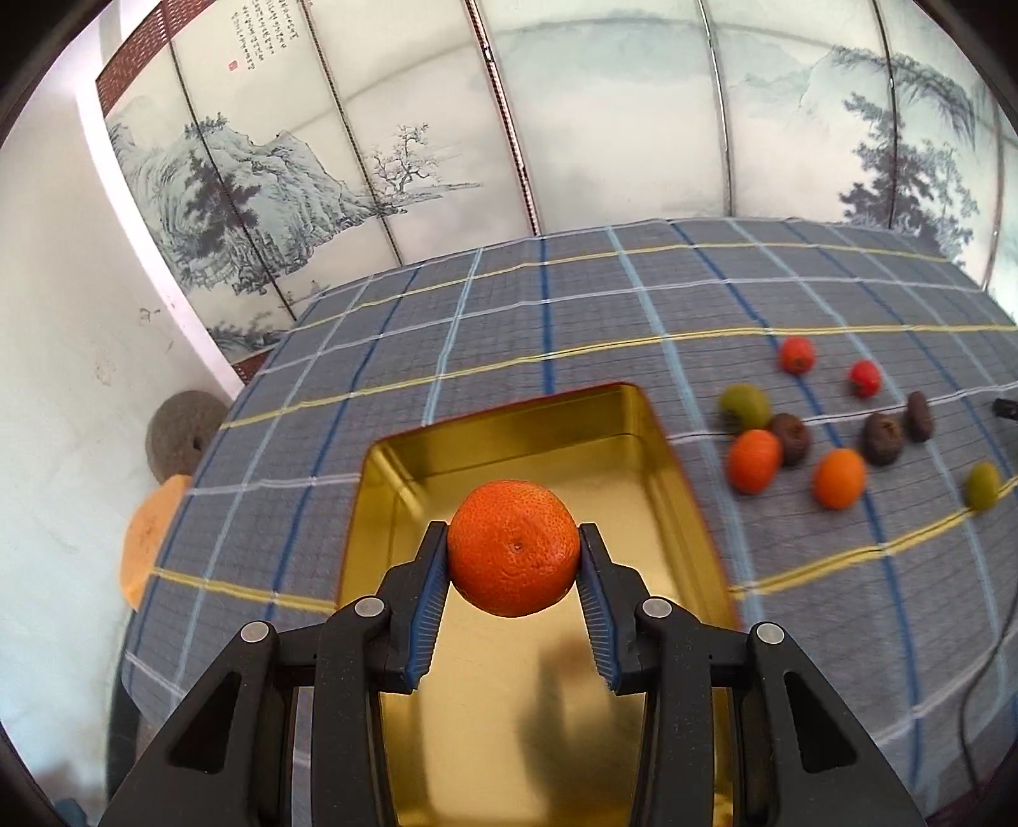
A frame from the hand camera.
Of the tangerine at [839, 481] and the green fruit at [744, 406], the more distant from the viewpoint is the green fruit.
A grasp on the orange fruit at [514, 538] requires a jaw opening of about 3.6 centimeters.
Of the gold tin tray at [514, 730] and the orange fruit at [514, 538], the one farther from the camera is the gold tin tray.
